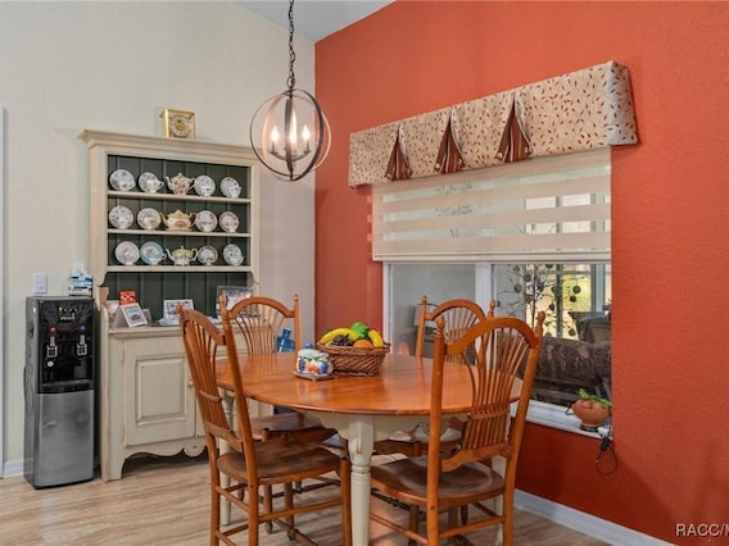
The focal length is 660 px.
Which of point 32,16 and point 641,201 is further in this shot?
point 32,16

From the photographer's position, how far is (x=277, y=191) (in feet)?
16.0

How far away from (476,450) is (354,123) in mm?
2940

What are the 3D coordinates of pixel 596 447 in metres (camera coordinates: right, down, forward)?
(1.05, 0.80, 2.98)

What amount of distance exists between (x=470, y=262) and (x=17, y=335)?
2.68 m

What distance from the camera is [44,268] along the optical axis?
12.8 ft

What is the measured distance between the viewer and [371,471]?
2.40m

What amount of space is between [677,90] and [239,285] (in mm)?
3087

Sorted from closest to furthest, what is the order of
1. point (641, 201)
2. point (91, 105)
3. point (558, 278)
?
1. point (641, 201)
2. point (558, 278)
3. point (91, 105)

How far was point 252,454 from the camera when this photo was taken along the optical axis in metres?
2.35

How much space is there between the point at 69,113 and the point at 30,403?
1.75 meters

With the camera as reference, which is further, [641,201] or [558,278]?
[558,278]

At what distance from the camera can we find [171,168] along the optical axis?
437 cm

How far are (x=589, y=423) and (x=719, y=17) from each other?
1.78 m

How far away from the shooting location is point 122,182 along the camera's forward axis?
4108 millimetres

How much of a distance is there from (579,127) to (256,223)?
7.56 feet

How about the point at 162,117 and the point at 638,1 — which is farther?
the point at 162,117

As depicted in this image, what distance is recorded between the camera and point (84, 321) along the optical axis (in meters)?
3.67

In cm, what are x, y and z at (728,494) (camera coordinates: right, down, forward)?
(139, 84, 251)

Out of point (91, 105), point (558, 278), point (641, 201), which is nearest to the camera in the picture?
point (641, 201)

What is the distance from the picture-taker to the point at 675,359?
2.68 metres

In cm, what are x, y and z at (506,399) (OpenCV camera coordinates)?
(48, 43, 224)

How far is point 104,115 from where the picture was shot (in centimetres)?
413
